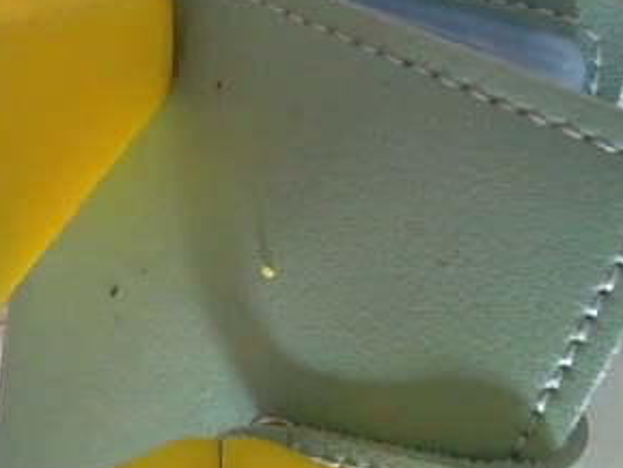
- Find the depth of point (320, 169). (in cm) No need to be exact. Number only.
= 9
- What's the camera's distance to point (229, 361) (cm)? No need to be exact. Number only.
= 10
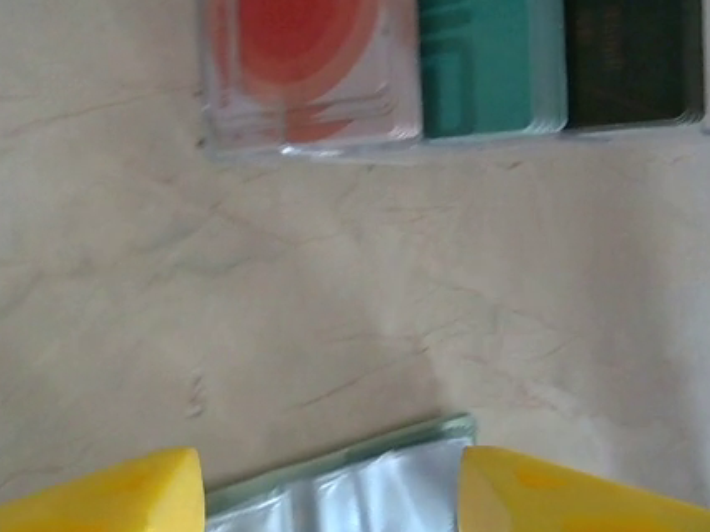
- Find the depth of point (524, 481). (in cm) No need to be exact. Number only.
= 8
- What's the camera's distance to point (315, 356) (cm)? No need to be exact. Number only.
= 20
